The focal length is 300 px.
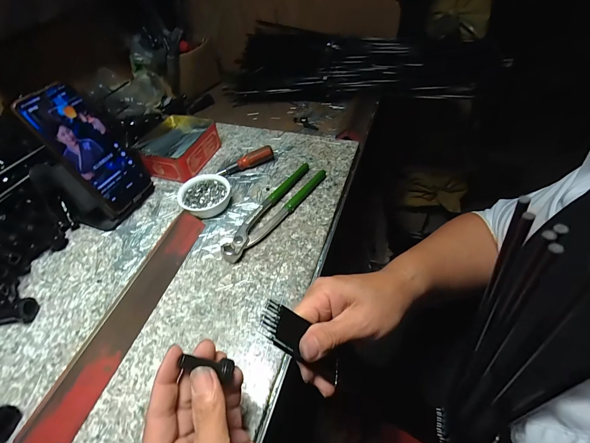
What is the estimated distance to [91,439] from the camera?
242mm

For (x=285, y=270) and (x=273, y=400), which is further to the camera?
(x=285, y=270)

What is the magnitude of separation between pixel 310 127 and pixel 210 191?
0.910ft

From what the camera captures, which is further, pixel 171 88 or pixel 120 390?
pixel 171 88

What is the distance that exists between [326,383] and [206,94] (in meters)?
0.697

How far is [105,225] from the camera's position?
1.314ft

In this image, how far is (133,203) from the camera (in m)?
0.411

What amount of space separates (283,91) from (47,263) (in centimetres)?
54.5

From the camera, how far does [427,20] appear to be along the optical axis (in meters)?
0.815

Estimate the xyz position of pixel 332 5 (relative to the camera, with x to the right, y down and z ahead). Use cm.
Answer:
(9.3, -54.1, 72.6)

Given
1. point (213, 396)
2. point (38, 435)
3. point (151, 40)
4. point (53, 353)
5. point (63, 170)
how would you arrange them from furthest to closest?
point (151, 40)
point (63, 170)
point (53, 353)
point (38, 435)
point (213, 396)

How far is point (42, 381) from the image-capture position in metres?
0.272

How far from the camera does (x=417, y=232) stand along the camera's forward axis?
1309mm

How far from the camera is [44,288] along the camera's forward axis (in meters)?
0.341

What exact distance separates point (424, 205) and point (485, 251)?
1.025 meters

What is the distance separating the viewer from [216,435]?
0.578 ft

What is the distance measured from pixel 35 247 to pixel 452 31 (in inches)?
38.25

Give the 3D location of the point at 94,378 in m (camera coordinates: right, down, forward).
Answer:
(-0.182, 0.142, 0.260)

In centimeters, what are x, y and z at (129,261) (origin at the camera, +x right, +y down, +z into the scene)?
(-21.1, 5.1, 36.2)

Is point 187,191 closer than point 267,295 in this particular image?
No

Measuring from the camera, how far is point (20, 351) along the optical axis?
29.2 cm

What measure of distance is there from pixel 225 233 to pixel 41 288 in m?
0.230

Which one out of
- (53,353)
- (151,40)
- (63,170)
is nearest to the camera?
(53,353)
